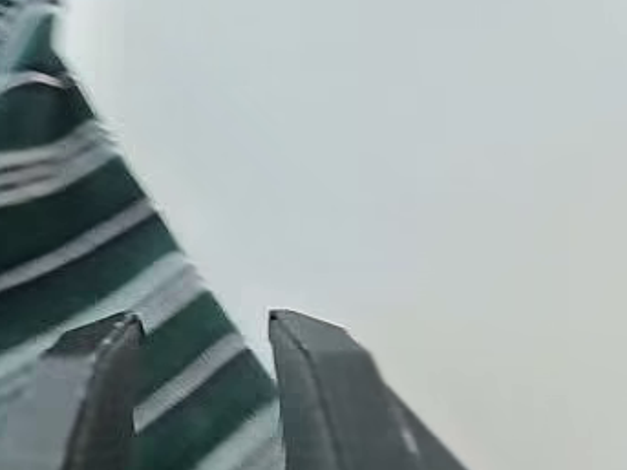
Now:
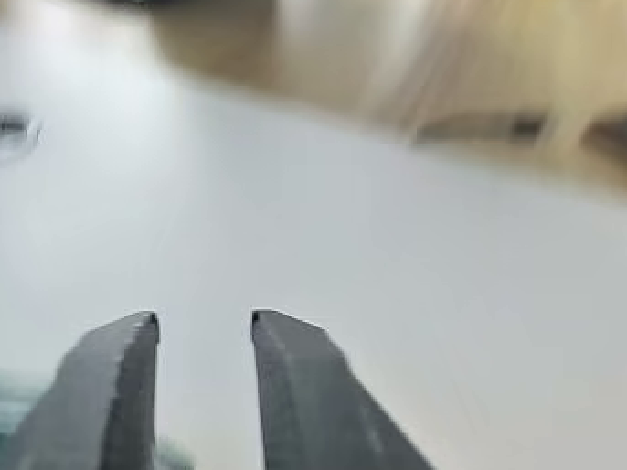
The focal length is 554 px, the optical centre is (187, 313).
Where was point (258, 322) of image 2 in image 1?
on the gripper
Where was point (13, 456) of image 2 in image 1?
on the gripper
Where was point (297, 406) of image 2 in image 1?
on the gripper
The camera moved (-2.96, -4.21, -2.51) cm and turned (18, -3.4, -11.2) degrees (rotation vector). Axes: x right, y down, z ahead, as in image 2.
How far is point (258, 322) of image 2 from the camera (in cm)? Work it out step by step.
In image 1: it moves with the camera, so can't triangulate
Depth by eye: about 9.4 cm
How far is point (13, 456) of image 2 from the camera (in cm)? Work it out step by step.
In image 1: it moves with the camera, so can't triangulate
Depth by eye: about 6.2 cm
